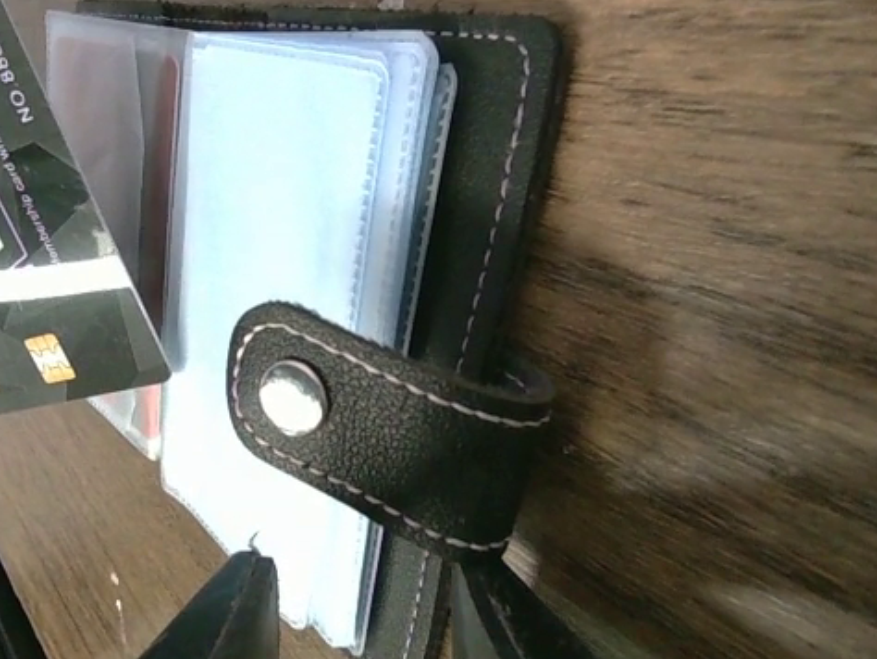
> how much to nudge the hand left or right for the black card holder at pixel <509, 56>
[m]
0.017 metres to the right
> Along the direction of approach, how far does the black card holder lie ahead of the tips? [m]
0.022 metres
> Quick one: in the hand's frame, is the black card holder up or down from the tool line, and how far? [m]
0.065 metres up
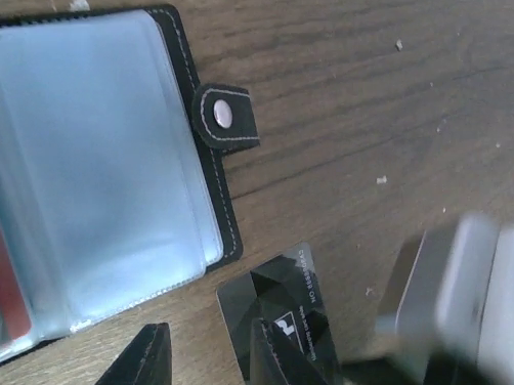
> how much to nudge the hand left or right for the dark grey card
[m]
0.031 metres to the right
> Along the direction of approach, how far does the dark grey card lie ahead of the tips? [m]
0.077 metres
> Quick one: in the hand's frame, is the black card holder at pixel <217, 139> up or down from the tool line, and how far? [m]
0.033 metres up
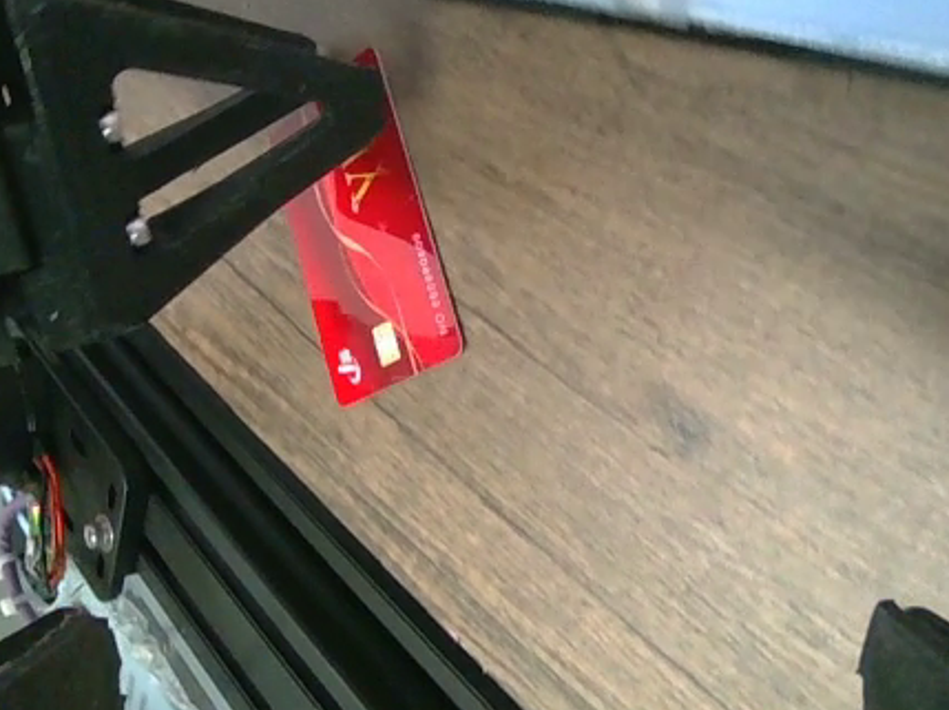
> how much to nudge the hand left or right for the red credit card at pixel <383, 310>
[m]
0.028 metres to the left
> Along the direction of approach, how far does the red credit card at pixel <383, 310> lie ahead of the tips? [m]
0.141 metres
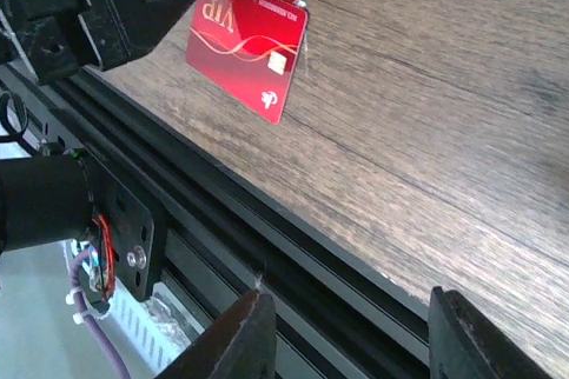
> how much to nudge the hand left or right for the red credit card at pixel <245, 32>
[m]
0.052 metres to the left
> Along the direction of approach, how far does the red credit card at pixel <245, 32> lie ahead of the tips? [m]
0.157 metres
